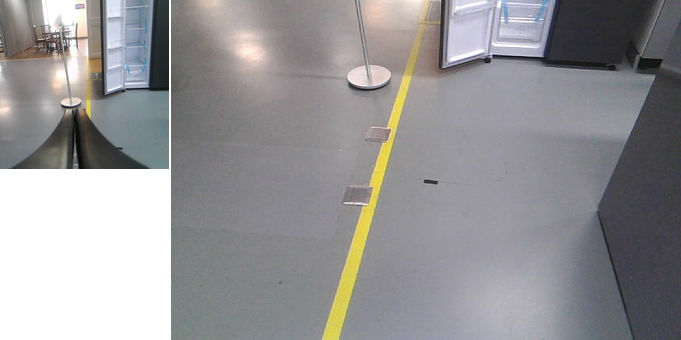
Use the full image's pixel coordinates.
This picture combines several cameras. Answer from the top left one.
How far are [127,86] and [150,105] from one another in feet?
1.833

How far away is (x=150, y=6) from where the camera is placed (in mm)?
2242

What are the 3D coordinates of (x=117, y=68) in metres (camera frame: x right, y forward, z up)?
(0.429, 2.334, 0.208)

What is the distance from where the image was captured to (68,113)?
4.35 inches

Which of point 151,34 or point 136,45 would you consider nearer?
point 151,34

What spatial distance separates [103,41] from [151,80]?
36.32 inches

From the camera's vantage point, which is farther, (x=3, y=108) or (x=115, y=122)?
(x=3, y=108)

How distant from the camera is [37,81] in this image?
330.4 cm

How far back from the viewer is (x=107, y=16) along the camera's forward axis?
2013 mm

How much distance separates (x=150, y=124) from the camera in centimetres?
173.9

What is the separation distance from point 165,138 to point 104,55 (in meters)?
1.115

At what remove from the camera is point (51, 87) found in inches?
115.01

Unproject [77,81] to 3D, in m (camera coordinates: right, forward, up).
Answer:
(-0.124, 3.124, 0.053)

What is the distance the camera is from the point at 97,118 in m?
1.896

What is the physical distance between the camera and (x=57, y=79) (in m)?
3.321

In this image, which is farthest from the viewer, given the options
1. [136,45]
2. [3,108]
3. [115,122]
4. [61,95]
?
[136,45]

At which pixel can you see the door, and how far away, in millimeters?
(113, 49), 2221 millimeters

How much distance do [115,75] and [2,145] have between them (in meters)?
1.549
